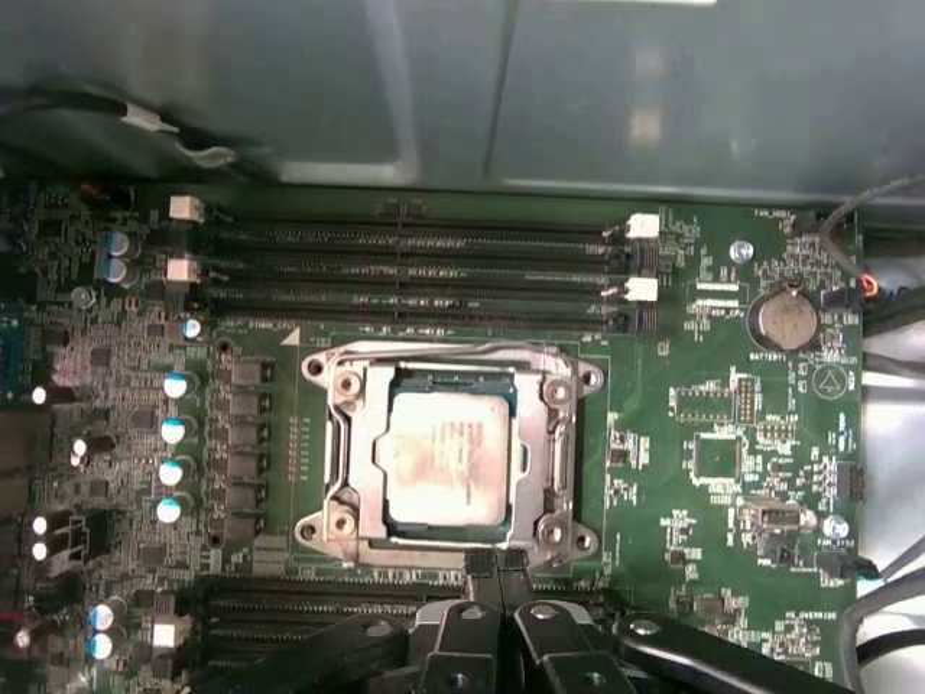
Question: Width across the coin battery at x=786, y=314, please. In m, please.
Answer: It's about 0.023 m across.

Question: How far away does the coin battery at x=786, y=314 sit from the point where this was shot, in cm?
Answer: It's about 19.3 cm away.

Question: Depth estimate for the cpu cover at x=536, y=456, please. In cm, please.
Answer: Maybe 19.0 cm.

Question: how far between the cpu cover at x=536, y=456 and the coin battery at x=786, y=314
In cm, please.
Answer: That's roughly 9.8 cm.

